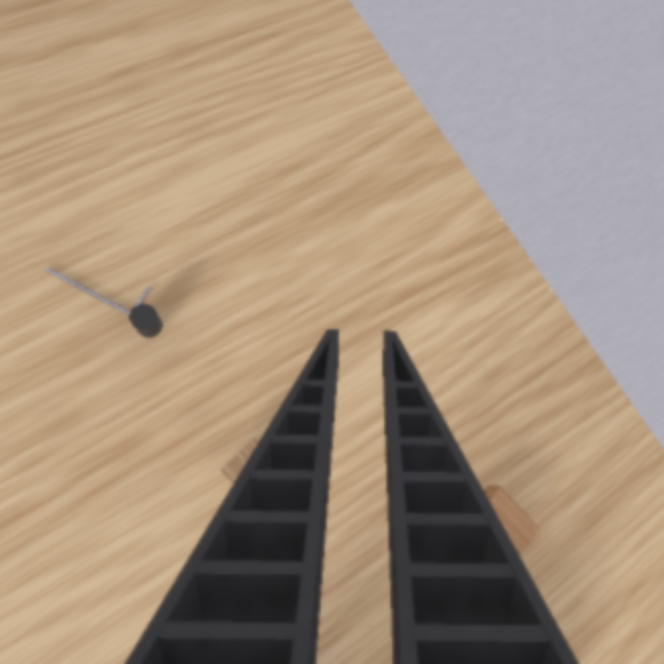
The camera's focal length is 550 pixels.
Query: how much to move the arm left or right and up or down so it lines up with the block at x=511, y=517
Answer in a sentence.
Result: Move the gripper 0.108 metres to the right and 0.271 metres down.
Query: how much to move the arm left or right and up or down so it lines up with the spot at x=256, y=397
Answer in a sentence.
Result: Move the gripper 0.085 metres to the left and 0.203 metres down.
Query: By how much should the gripper move forward to bring its tips level with the cap at x=146, y=321? Tell me briefly.
Result: About 0.247 metres.
Query: gripper has to go left to reach the cap at x=146, y=321?
Result: Yes
